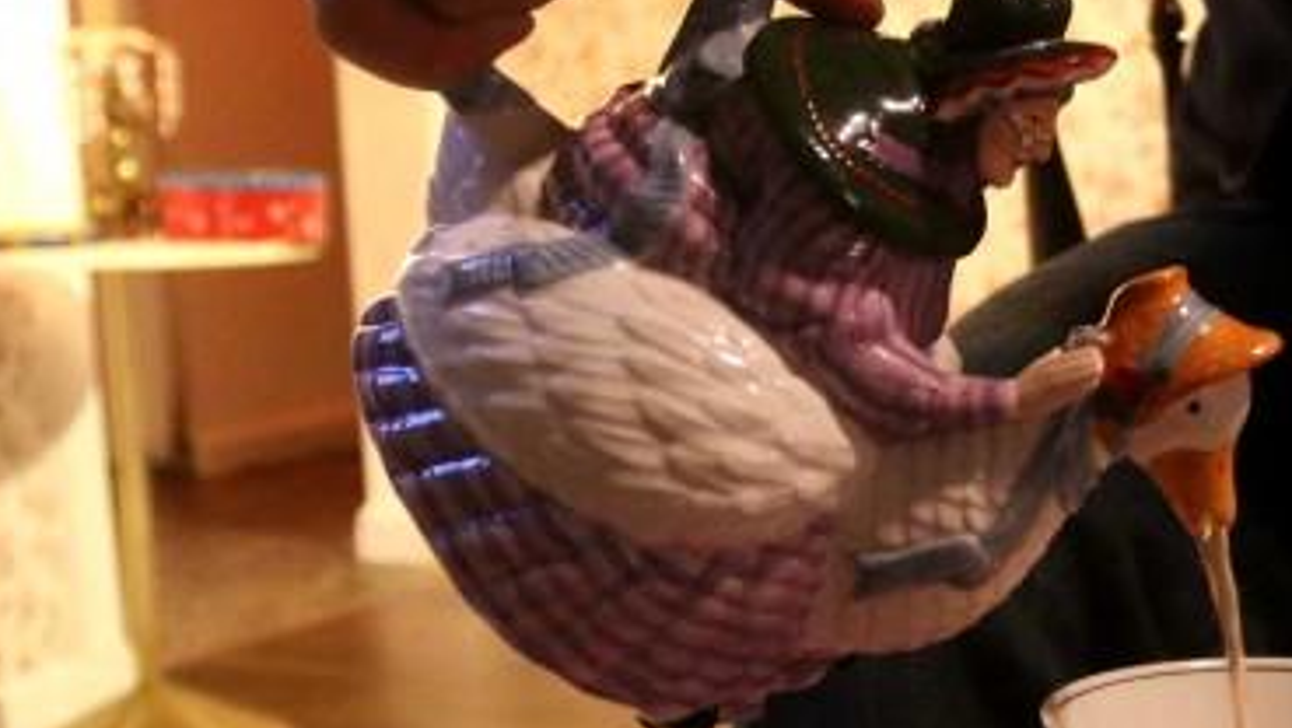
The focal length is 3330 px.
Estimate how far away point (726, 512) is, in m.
0.771
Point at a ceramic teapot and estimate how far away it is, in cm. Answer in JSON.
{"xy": [768, 344], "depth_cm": 78.2}
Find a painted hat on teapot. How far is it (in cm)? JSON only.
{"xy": [1003, 40], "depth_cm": 79.8}
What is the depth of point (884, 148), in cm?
79.2
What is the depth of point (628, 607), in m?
0.794
